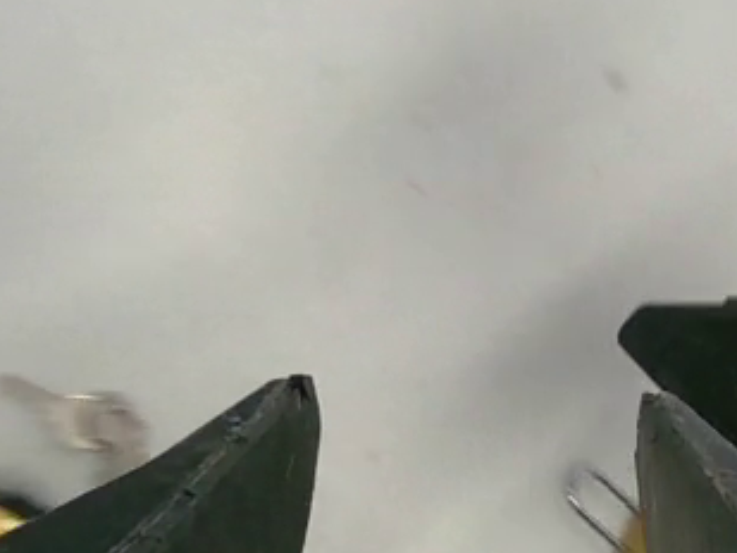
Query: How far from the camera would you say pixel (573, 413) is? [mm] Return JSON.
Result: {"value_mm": 481}
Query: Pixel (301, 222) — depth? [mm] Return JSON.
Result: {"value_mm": 416}
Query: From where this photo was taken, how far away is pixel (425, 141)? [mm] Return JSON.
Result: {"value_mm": 453}
